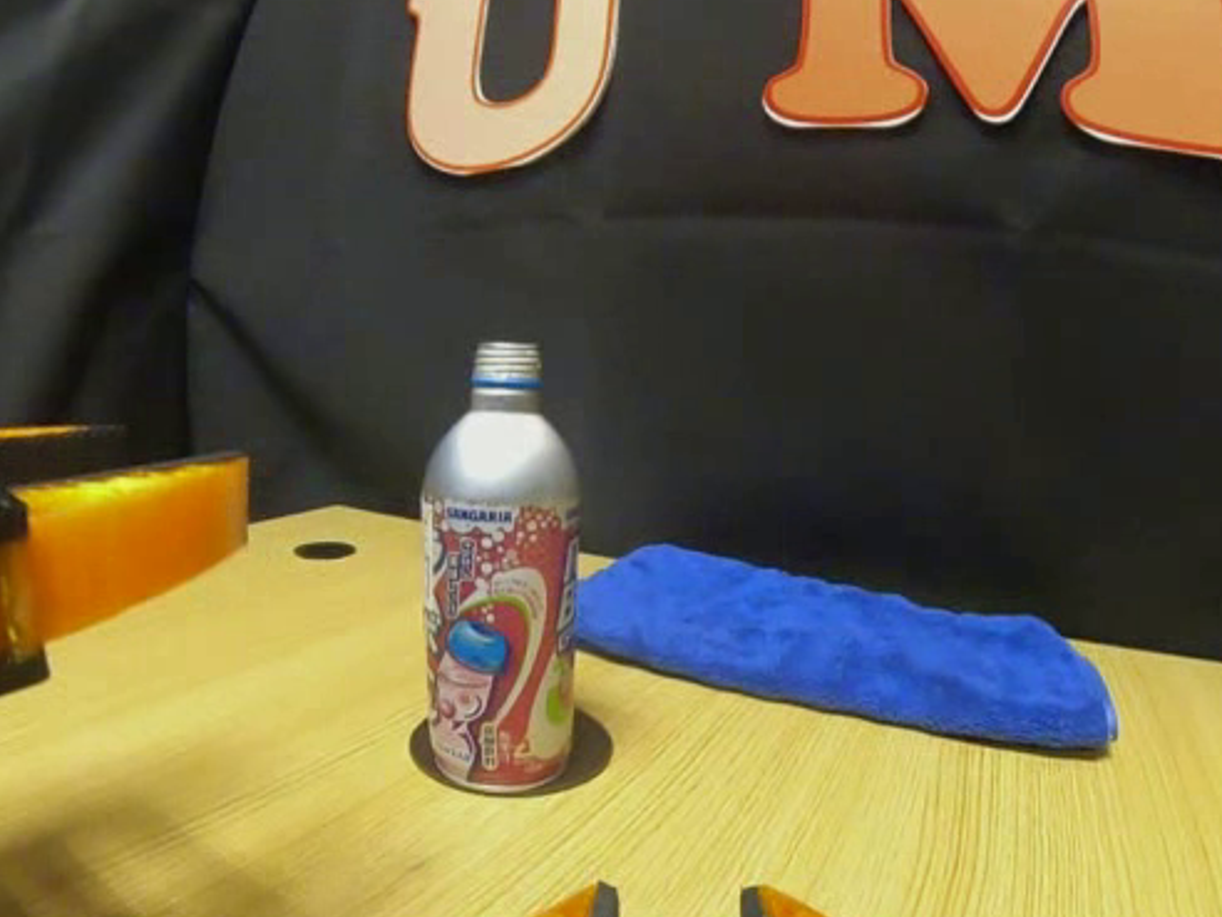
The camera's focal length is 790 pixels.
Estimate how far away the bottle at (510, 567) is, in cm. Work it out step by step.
Physical span ≈ 5.4 cm
Edges: (425, 567), (574, 567)
Span in the image = 574 − 425 = 149 px
Depth = focal length × physical span / span in the image = 790 × 5.4 / 149 = 28.6 cm
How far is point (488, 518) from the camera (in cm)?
26.5
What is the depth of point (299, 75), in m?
0.700
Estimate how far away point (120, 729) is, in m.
0.325
